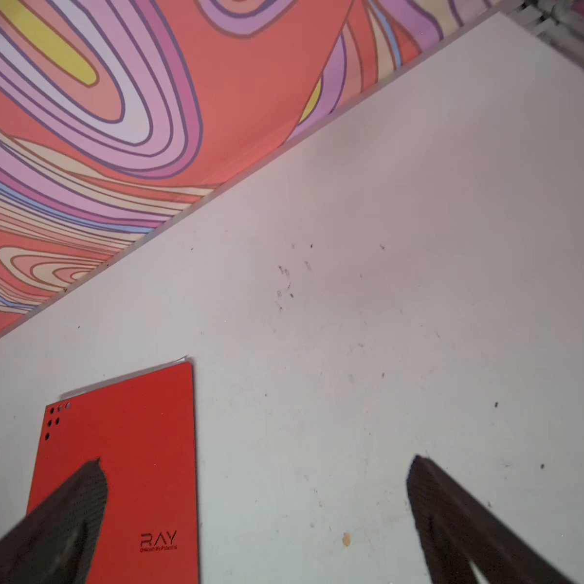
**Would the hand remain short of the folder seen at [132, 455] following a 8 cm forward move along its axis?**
Yes

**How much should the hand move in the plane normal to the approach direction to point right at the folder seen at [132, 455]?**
Left: 13 cm / down: 23 cm

